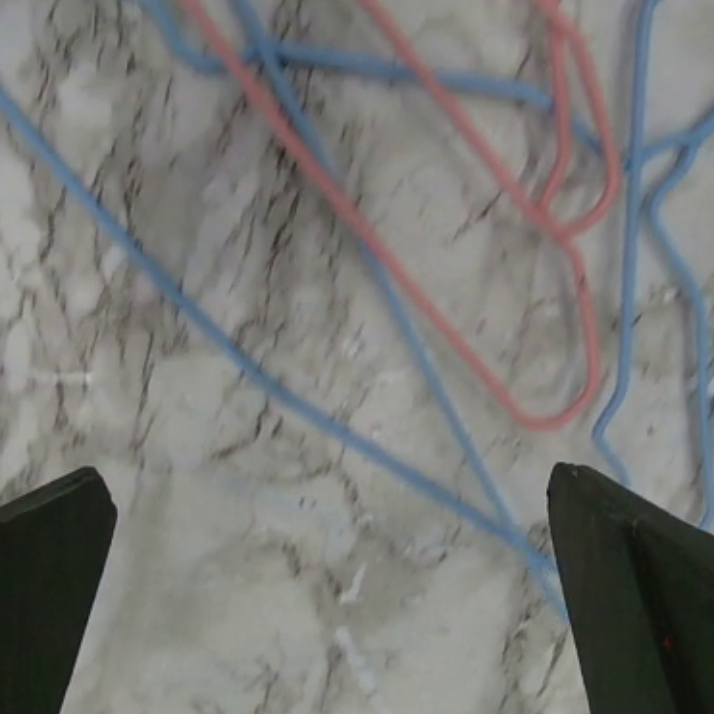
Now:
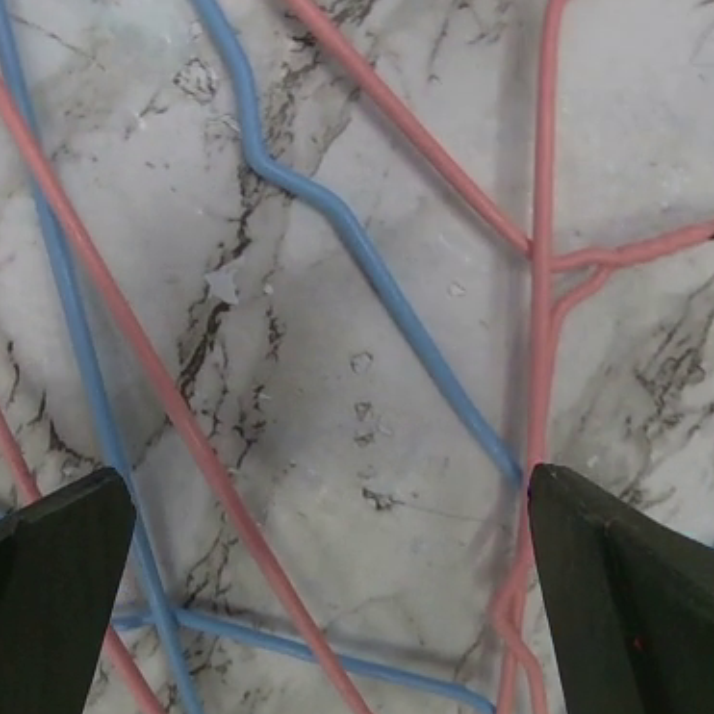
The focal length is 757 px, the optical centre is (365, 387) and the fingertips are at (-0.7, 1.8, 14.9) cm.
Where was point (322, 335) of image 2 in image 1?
out of view
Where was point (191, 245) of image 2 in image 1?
out of view
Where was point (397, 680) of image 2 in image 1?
[470, 88]
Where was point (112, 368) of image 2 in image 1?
out of view
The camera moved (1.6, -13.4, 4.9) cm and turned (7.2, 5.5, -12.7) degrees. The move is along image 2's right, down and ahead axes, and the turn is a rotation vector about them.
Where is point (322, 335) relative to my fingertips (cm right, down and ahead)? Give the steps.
In image 1: out of view, so can't triangulate
Depth by eye: about 17.8 cm
Right of the camera = (x - centre x) * depth / focal length = (322 - 365) * 17.8 / 757 = -1.0 cm
Down from the camera = (y - centre y) * depth / focal length = (335 - 387) * 17.8 / 757 = -1.2 cm
From the fingertips = (right, down, depth) - fingertips = (-1.0, -1.2, 17.8) - (-0.7, 1.8, 14.9) = (-0.3, -3.0, 2.9) cm
Between the fingers? no
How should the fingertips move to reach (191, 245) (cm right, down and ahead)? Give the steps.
In image 1: out of view, so can't triangulate
Depth by eye: about 16.7 cm
Right of the camera = (x - centre x) * depth / focal length = (191 - 365) * 16.7 / 757 = -3.8 cm
Down from the camera = (y - centre y) * depth / focal length = (245 - 387) * 16.7 / 757 = -3.1 cm
From the fingertips = (right, down, depth) - fingertips = (-3.8, -3.1, 16.7) - (-0.7, 1.8, 14.9) = (-3.1, -4.9, 1.8) cm
Between the fingers? no
